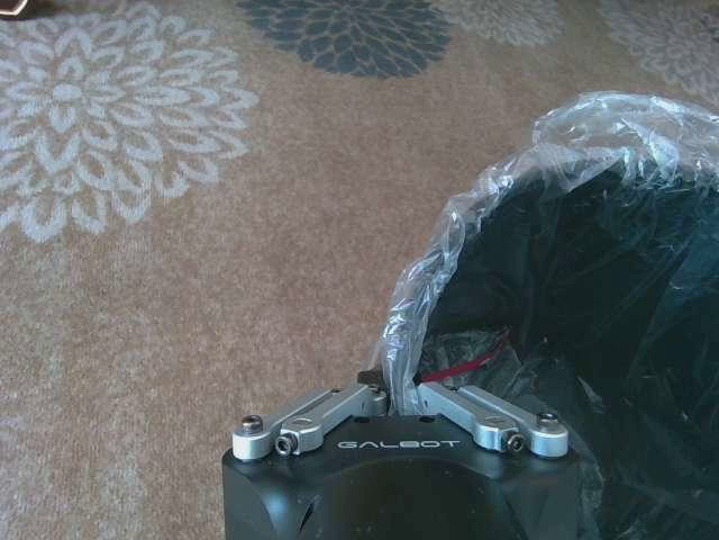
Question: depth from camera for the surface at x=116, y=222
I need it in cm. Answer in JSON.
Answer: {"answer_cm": 46.5}

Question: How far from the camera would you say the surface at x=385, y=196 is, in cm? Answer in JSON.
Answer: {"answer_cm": 56.5}

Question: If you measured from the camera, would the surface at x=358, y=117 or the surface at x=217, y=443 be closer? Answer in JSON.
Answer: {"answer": "surface at x=217, y=443"}

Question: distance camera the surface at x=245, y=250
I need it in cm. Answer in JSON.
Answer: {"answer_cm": 48.1}

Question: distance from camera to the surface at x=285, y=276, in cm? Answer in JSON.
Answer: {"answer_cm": 47.6}

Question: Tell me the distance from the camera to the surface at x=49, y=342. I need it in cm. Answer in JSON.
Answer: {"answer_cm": 39.0}

